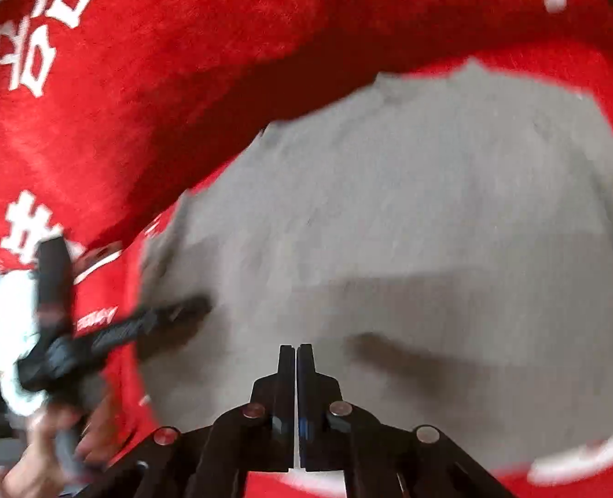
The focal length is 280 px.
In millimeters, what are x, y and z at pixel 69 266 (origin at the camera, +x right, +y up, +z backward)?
(-150, -6, -132)

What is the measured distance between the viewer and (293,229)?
0.223 metres

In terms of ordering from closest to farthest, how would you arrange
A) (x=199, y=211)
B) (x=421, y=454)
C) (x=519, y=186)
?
(x=421, y=454), (x=519, y=186), (x=199, y=211)

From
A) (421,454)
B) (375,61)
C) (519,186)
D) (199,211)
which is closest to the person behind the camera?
(421,454)

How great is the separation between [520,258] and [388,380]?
0.370 feet

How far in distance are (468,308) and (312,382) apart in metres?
0.110

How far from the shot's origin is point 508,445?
10.4 cm

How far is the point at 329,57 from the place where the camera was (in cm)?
19.6

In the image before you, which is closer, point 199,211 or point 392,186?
point 392,186

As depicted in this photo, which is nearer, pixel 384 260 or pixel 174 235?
pixel 384 260

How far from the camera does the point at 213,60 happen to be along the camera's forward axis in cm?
18.1

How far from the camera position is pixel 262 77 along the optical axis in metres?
0.210

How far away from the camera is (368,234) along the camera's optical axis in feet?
0.629

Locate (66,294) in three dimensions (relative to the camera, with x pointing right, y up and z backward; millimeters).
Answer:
(-147, -23, -126)

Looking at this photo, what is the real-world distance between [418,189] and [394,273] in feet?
0.199

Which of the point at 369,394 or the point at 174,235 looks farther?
the point at 174,235

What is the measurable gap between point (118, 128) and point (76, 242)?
33.5 centimetres

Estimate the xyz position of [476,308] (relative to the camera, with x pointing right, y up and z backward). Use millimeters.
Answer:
(101, -33, -144)

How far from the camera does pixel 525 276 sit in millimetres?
132

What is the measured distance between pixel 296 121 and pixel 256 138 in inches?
1.79

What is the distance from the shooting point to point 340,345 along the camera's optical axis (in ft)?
0.587

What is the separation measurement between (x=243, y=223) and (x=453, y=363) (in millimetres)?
203

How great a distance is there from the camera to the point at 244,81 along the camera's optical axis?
8.25 inches
